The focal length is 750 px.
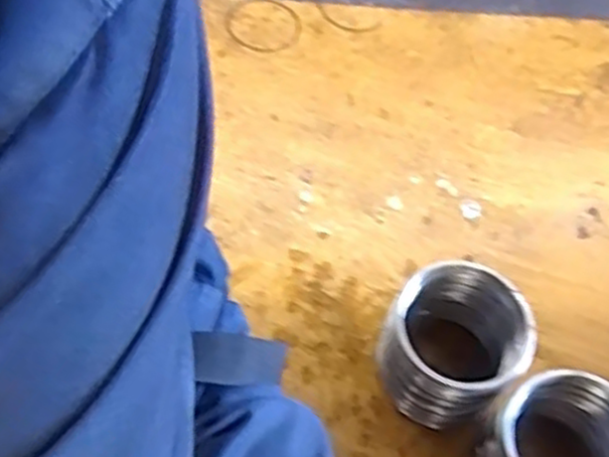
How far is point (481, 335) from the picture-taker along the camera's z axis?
95.0 cm

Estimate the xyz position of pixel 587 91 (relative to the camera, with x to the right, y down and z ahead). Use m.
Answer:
(0.472, -0.228, 1.244)

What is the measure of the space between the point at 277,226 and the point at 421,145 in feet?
0.890

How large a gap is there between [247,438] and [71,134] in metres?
0.311

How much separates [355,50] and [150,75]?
1135mm

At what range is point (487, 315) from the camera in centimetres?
92.0

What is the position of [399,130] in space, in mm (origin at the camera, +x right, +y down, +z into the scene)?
(151, -154, 1188)

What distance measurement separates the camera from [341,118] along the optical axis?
1.193m

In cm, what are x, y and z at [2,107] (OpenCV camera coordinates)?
(-6.7, -2.7, 17.4)

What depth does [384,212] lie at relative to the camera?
1.101 metres

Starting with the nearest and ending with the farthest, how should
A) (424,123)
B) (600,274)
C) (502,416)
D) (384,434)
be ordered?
(502,416) < (384,434) < (600,274) < (424,123)

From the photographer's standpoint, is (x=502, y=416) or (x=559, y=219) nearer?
(x=502, y=416)

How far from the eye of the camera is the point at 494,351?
3.045 feet

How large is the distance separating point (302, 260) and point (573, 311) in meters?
0.382

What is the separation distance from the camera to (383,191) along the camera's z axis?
1.123m

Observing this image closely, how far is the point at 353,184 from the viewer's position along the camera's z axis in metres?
1.120

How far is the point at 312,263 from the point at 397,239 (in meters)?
0.128

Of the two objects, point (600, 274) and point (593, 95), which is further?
point (593, 95)

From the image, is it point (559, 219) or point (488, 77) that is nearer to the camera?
point (559, 219)

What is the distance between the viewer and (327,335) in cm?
98.5

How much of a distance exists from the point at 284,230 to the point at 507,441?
44.7cm

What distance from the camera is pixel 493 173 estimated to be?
1139 mm

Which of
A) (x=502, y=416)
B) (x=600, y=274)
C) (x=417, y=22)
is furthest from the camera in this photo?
(x=417, y=22)
